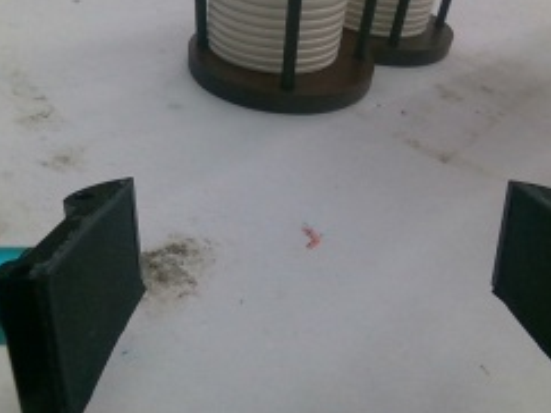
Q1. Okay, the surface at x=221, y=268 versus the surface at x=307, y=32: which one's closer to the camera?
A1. surface at x=221, y=268

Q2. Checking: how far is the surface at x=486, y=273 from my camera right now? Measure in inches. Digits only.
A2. 7.1

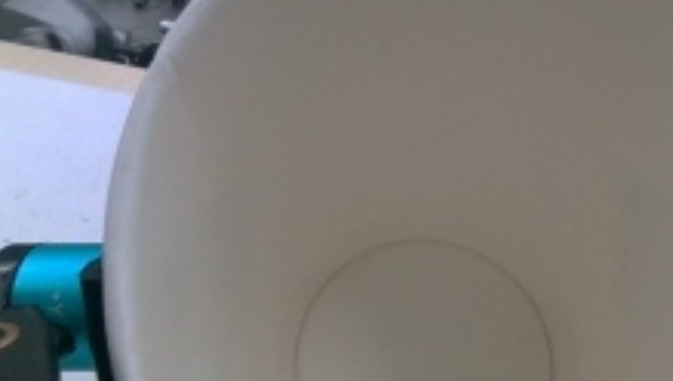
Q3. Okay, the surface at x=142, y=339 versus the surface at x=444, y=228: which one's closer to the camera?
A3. surface at x=142, y=339

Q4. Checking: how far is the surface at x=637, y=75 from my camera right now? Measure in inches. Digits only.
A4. 3.5

